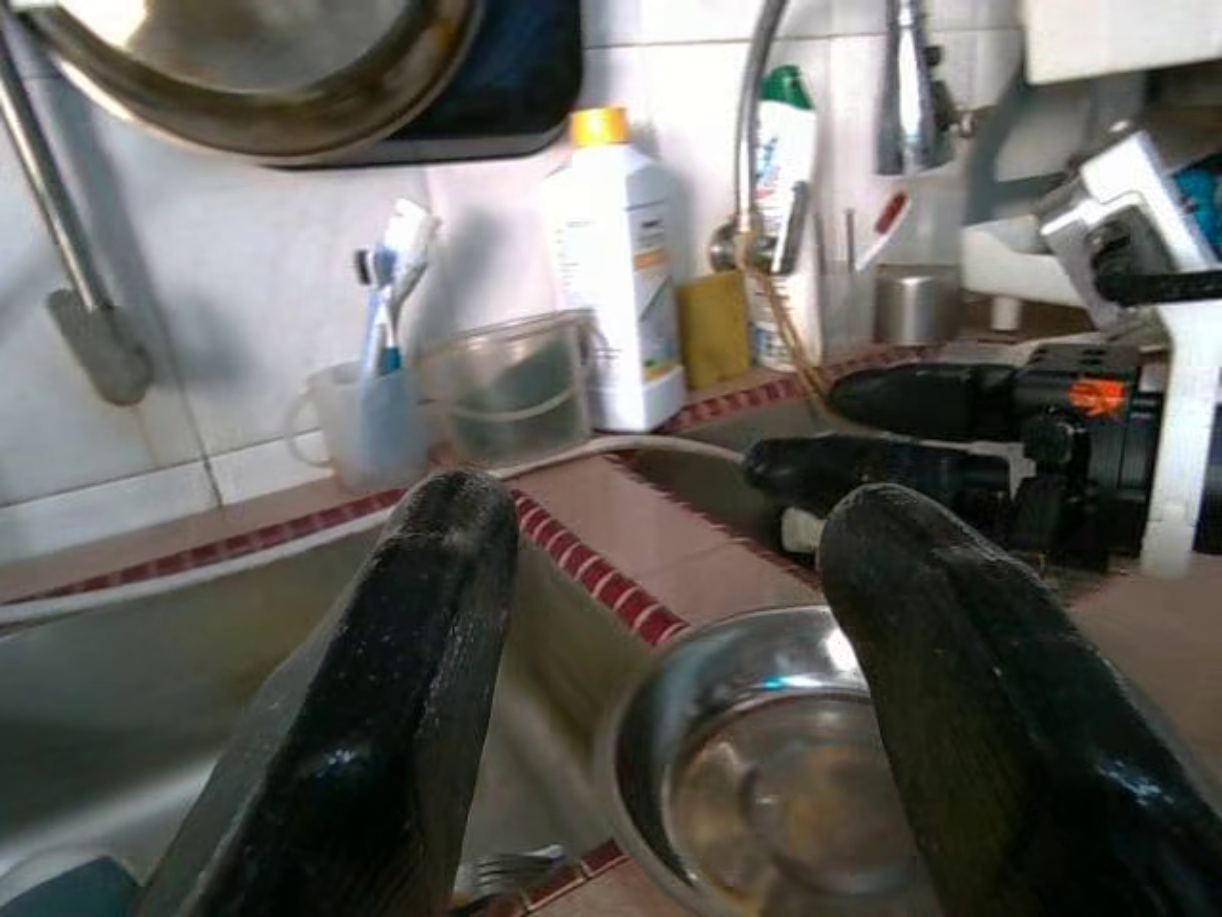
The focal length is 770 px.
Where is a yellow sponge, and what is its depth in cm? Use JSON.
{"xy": [711, 300], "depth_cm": 64.7}
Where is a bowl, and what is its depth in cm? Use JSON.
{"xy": [745, 772], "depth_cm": 25.2}
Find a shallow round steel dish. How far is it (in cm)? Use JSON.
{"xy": [273, 81], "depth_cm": 42.3}
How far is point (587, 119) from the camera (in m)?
0.523
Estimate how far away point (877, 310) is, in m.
0.726
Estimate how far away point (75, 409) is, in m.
0.478
